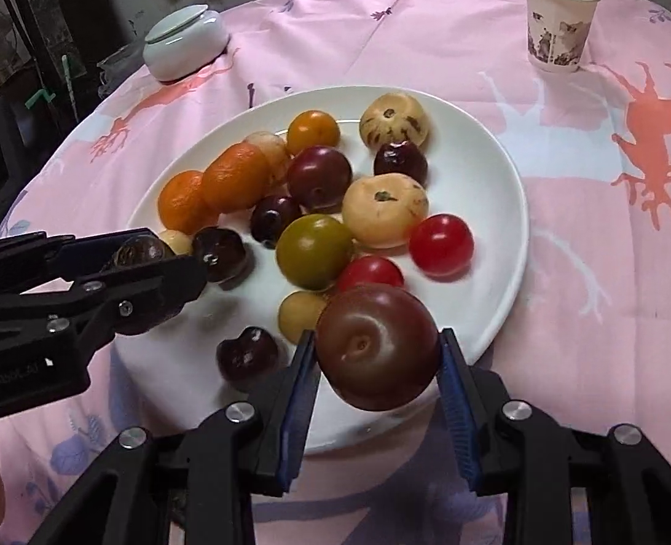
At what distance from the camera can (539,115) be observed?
241 millimetres

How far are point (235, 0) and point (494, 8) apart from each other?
1.062 meters

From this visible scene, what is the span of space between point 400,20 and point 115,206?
1.279 ft

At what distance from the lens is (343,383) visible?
10.7cm

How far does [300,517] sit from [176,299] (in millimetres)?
112

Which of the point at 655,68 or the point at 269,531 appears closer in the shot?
the point at 269,531

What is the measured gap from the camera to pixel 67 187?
392mm

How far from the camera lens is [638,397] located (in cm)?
12.5

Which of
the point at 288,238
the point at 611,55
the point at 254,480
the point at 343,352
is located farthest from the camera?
the point at 611,55

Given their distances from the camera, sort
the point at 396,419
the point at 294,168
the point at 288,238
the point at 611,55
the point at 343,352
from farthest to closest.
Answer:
the point at 611,55, the point at 294,168, the point at 288,238, the point at 396,419, the point at 343,352

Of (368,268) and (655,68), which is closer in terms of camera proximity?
(368,268)

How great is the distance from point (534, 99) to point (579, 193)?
112 millimetres

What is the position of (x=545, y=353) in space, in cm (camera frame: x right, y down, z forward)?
(9.7, 4.0, 15.5)

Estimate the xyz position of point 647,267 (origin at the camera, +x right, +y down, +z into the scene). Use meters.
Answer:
(0.168, 0.001, 0.154)

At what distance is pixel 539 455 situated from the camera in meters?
0.062

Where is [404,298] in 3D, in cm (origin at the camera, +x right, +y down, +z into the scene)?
(2.1, 0.8, 11.4)

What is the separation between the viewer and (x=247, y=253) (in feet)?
0.776

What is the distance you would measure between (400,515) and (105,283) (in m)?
0.147

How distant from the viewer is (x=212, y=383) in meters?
0.190

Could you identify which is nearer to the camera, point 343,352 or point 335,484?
point 343,352

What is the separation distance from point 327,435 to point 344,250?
3.43 inches

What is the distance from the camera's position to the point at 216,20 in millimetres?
453

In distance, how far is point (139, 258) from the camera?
0.142m
